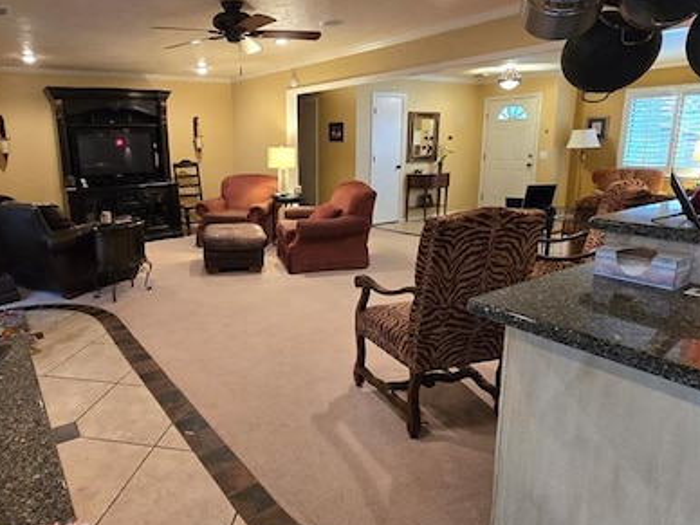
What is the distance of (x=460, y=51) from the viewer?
171 inches

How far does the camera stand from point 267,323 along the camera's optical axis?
3612mm

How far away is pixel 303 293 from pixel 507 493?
111 inches

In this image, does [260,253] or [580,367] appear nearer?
[580,367]

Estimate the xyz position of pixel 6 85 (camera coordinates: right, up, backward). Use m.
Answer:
(-4.69, 2.41, -5.47)

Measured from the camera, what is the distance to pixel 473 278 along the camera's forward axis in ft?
7.28

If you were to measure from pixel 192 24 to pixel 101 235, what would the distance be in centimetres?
210

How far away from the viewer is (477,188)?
30.2 ft

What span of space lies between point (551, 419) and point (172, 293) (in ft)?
11.6

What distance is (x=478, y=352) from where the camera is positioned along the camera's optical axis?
2.42 metres

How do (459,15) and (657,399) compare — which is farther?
(459,15)

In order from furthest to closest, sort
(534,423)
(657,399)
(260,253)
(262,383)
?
1. (260,253)
2. (262,383)
3. (534,423)
4. (657,399)

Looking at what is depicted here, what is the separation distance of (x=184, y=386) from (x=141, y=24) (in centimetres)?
319

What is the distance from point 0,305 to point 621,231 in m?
4.57

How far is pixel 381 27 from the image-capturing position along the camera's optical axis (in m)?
4.40

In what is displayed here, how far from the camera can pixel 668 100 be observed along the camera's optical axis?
7.26m

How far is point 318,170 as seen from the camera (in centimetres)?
786

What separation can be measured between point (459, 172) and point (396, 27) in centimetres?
470

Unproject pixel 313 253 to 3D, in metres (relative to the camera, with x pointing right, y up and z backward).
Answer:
(-0.44, 0.11, -4.94)

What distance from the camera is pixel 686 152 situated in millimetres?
7194

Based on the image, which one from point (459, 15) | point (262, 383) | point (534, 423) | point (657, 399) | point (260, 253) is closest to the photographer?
point (657, 399)

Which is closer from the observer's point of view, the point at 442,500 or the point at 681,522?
the point at 681,522

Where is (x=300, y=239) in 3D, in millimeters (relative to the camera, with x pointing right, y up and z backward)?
(-561, 260, -4836)
